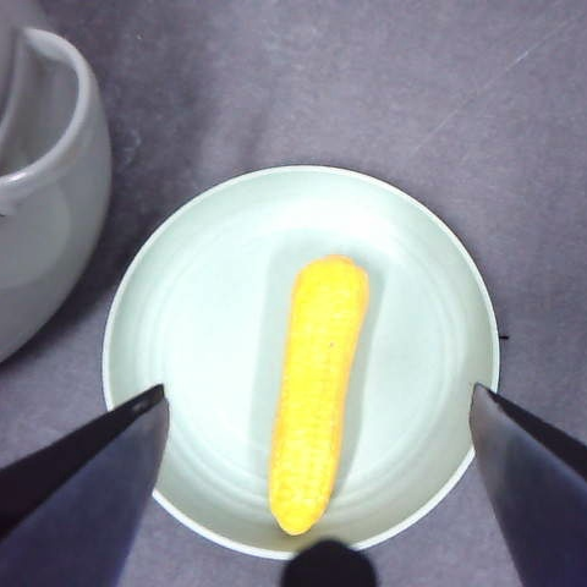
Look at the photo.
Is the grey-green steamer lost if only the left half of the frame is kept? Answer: No.
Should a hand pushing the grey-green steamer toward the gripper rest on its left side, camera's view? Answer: Yes.
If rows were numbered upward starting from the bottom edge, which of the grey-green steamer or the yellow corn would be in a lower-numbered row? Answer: The yellow corn.
